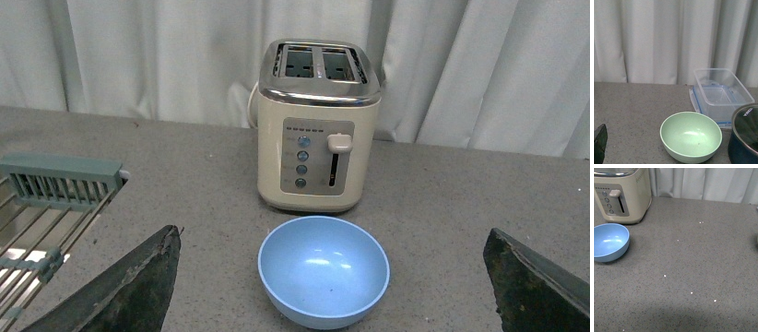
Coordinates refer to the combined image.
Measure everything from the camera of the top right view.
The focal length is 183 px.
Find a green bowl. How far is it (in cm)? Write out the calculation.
Location: (690, 137)
Opposite edges: (665, 120), (714, 153)
Size in pixels = sqrt((714 - 665)**2 + (153 - 120)**2) = 59 px
Real size ~ 13.1 cm
Distance from the camera = focal length * real size / size in pixels = 183 * 13.1 / 59 = 40.6 cm
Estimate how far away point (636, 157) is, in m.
0.403
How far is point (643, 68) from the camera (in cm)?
66.2
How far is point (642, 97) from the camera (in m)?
0.613
